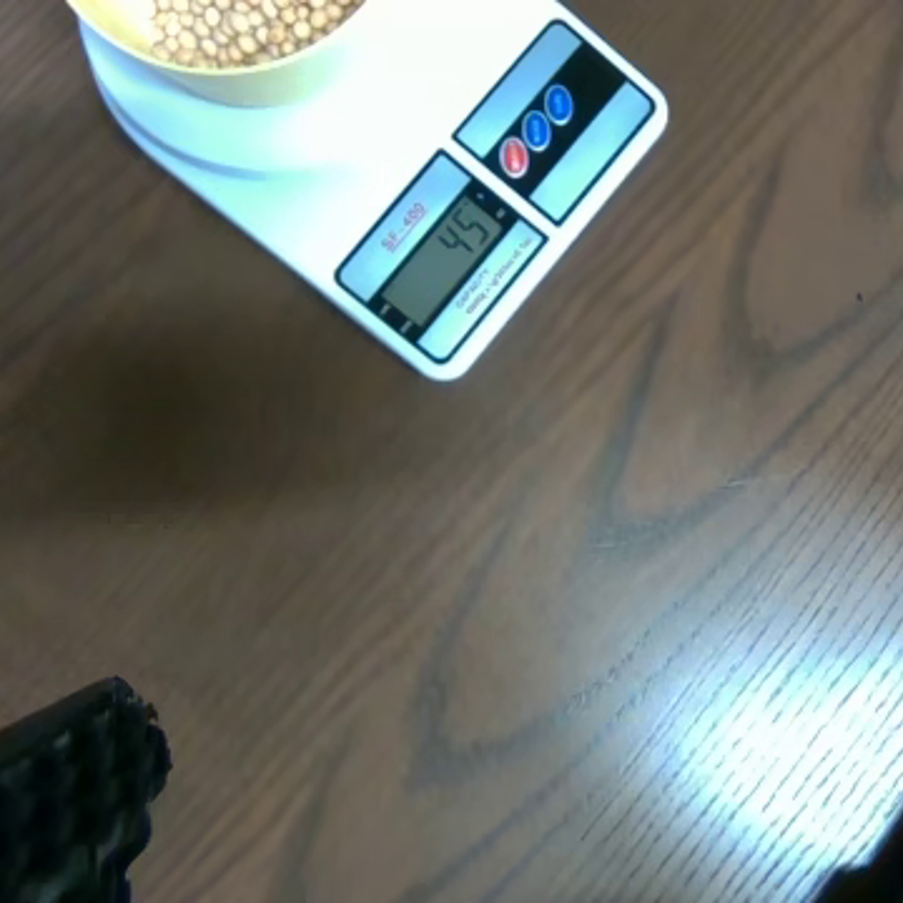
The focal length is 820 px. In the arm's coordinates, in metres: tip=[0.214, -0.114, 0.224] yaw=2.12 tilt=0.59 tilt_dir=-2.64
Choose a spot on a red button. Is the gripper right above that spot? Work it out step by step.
Red button: at (517, 156)
Spot straight below the gripper: (530, 613)
Error right in the picture ≈ -0.008 m
Error up in the picture ≈ 0.182 m
Picture right, in the arm's axes = (cos(yaw), sin(yaw)) = (cos(2.12), sin(2.12)) = (-0.522, 0.853)
Picture up, in the arm's axes = (-sin(yaw), cos(yaw)) = (-0.853, -0.522)
Move = error right × picture right + error up × picture up = -0.008 × (-0.522, 0.853) + 0.182 × (-0.853, -0.522) = (-0.151, -0.102) m
Goal = tip + move = (0.214, -0.114) + (-0.151, -0.102) = (0.063, -0.216) m
Length of the move = √((-0.151)² + (-0.102)²) = 0.182 m
Lined up (within 0.02 m)? 0.182 ≥ 0.02, so no
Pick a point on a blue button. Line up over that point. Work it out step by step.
Blue button: at (553, 116)
Spot straight below the gripper: (530, 613)
Error right in the picture ≈ 0.006 m
Error up in the picture ≈ 0.199 m
Picture right, in the arm's axes = (cos(yaw), sin(yaw)) = (cos(2.12), sin(2.12)) = (-0.522, 0.853)
Picture up, in the arm's axes = (-sin(yaw), cos(yaw)) = (-0.853, -0.522)
Move = error right × picture right + error up × picture up = 0.006 × (-0.522, 0.853) + 0.199 × (-0.853, -0.522) = (-0.173, -0.099) m
Goal = tip + move = (0.214, -0.114) + (-0.173, -0.099) = (0.041, -0.213) m
Length of the move = √((-0.173)² + (-0.099)²) = 0.199 m
Lined up before the move (within 0.02 m)? 0.199 ≥ 0.02, so no
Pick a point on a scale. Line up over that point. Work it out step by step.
Scale: at (327, 156)
Spot straight below the gripper: (530, 613)
Error right in the picture ≈ -0.080 m
Error up in the picture ≈ 0.173 m
Picture right, in the arm's axes = (cos(yaw), sin(yaw)) = (cos(2.12), sin(2.12)) = (-0.522, 0.853)
Picture up, in the arm's axes = (-sin(yaw), cos(yaw)) = (-0.853, -0.522)
Move = error right × picture right + error up × picture up = -0.080 × (-0.522, 0.853) + 0.173 × (-0.853, -0.522) = (-0.106, -0.159) m
Goal = tip + move = (0.214, -0.114) + (-0.106, -0.159) = (0.108, -0.273) m
Length of the move = √((-0.106)² + (-0.159)²) = 0.191 m
Lined up before the move (within 0.02 m)? 0.191 ≥ 0.02, so no
